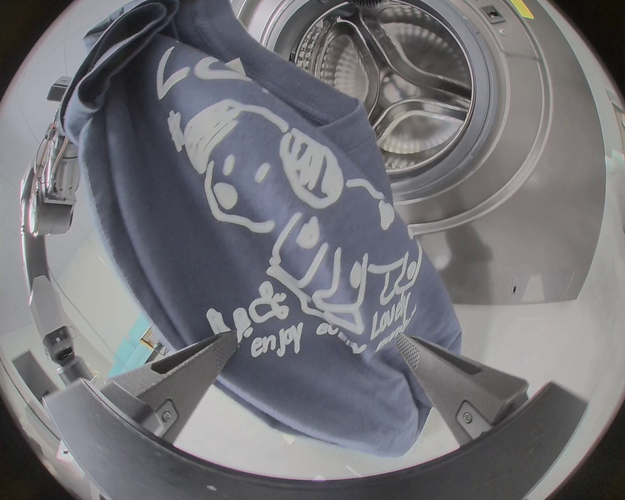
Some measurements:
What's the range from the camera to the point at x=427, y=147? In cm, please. approximately 35.3 cm
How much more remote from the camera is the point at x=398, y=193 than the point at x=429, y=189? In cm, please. approximately 3.5 cm
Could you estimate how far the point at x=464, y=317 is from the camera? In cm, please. approximately 28.3 cm
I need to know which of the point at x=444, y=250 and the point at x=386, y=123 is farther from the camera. the point at x=386, y=123
